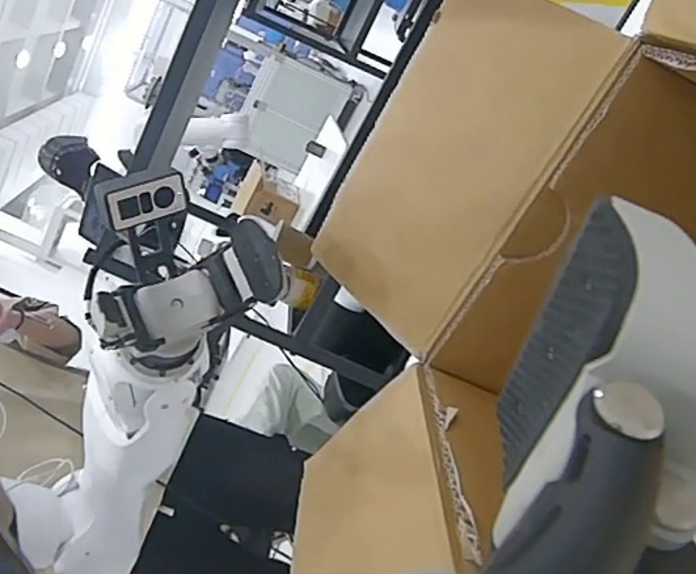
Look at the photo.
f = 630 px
Q: Say which is nearer to the lens: the spot at pixel <134, 414> or the spot at pixel <463, 119>.
A: the spot at pixel <463, 119>
Q: Tell me whether the spot at pixel <564, 499> is closer to the camera than the spot at pixel <479, 53>. (yes/no)
A: yes
Q: How far is the spot at pixel <138, 323> from where the picture was taken?
A: approximately 42.2 cm
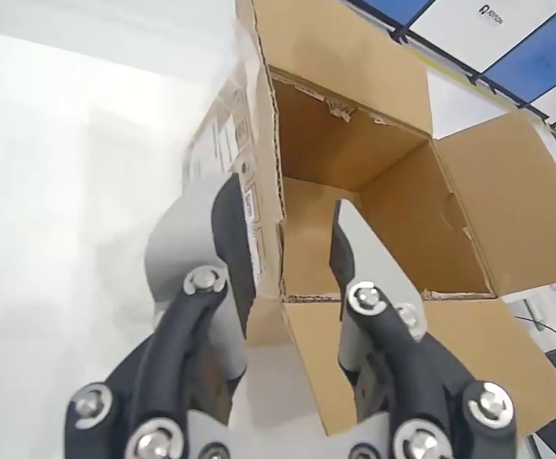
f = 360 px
Q: Say which is nearer to the lens: the spot at pixel <393, 203> or the spot at pixel <237, 421>.
A: the spot at pixel <237, 421>
Q: Tell me whether the spot at pixel <448, 158> is closer to the camera than the spot at pixel <302, 22>. (yes/no)
A: no
Q: How far is the spot at pixel <288, 44> from where the picture was taken?
A: approximately 34.5 cm
